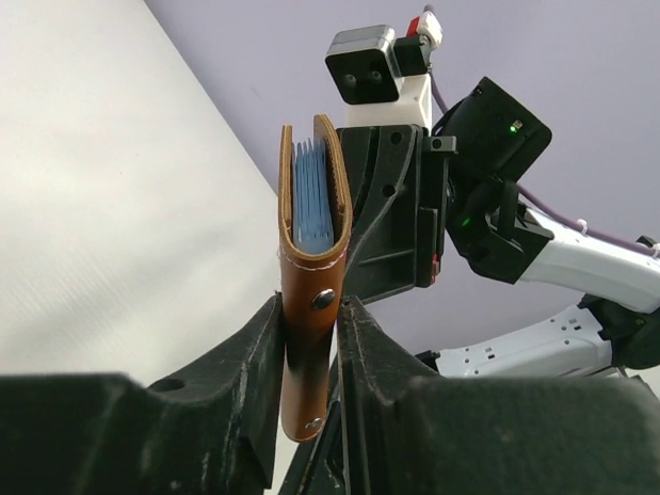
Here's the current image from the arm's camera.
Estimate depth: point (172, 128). approximately 23.8 in
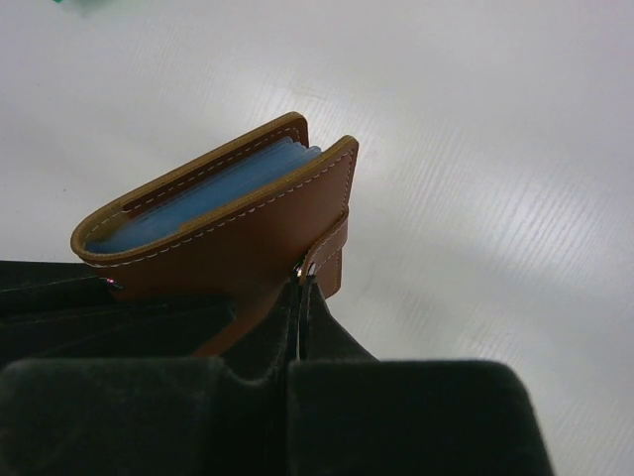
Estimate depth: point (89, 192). approximately 15.1 in
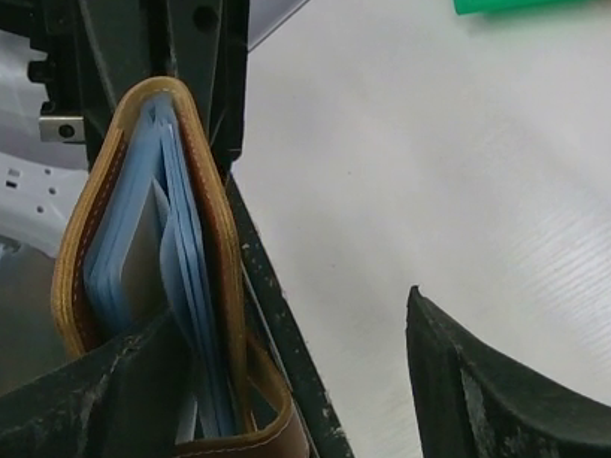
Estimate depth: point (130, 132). approximately 5.7 in
